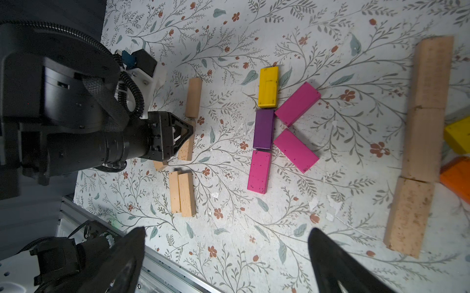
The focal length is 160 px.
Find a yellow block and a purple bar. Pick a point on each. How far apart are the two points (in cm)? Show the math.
Yellow block: pixel (268, 74), depth ≈ 26.7 cm
Purple bar: pixel (265, 114), depth ≈ 26.3 cm
Difference across the image ≈ 6.1 cm
Depth difference = 26.7 - 26.3 = 0.4 cm
Total distance = √(difference across the image² + depth difference²) = √(6.1² + 0.4²) = 6.1 cm
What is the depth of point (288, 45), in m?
0.27
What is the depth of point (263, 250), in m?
0.26
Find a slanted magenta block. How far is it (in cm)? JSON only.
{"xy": [296, 151], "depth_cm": 23.7}
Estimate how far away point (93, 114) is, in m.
0.14
